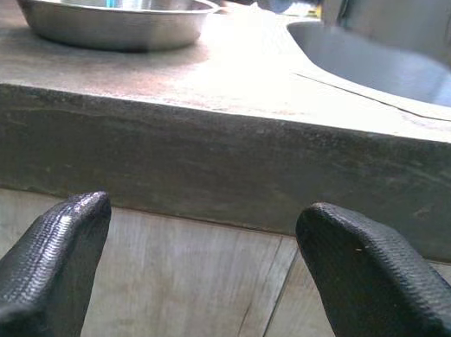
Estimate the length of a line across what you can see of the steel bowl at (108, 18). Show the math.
True size: about 14.7 cm
Edges: (21, 10), (200, 27)
Size in the image = sqrt((200 - 21)^2 + (27 - 10)^2) = 180 px
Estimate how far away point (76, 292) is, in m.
0.074
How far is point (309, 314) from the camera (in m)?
0.296
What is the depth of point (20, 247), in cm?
6.8
